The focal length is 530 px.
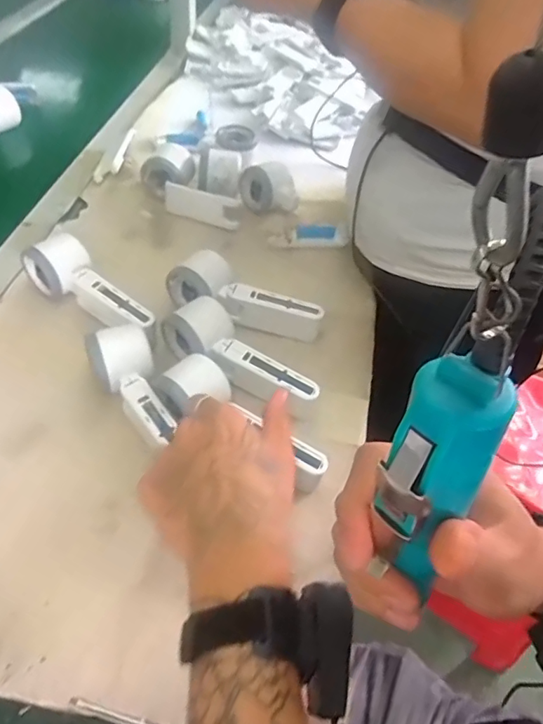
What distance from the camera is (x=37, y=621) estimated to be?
37.2 centimetres

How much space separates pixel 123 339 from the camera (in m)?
0.487

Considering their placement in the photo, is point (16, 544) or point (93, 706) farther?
point (16, 544)

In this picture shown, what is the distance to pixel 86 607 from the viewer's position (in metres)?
0.381

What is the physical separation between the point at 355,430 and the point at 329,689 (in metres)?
0.242

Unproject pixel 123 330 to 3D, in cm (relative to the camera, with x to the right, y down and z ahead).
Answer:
(-13.9, -2.9, 49.1)

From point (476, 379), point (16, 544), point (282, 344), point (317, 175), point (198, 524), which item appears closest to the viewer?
point (476, 379)

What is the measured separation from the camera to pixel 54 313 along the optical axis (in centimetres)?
55.6

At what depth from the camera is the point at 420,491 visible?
0.592ft

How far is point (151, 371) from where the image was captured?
481mm

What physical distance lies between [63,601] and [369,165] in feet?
1.550

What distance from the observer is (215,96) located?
34.71 inches

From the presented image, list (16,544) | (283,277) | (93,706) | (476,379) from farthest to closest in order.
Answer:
(283,277)
(16,544)
(93,706)
(476,379)

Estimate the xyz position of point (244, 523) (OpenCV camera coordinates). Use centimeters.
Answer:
(-1.6, 9.5, 31.0)

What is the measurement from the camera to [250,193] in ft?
2.270

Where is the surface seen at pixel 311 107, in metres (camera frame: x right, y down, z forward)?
(0.066, -0.416, 0.861)

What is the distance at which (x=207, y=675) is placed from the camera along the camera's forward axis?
0.265 meters

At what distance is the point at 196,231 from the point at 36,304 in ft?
0.674

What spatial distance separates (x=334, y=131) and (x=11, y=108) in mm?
484

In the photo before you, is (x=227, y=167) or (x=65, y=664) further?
(x=227, y=167)

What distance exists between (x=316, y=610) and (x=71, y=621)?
0.607 feet

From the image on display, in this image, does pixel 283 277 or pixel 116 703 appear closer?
pixel 116 703

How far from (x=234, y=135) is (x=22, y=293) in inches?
14.52
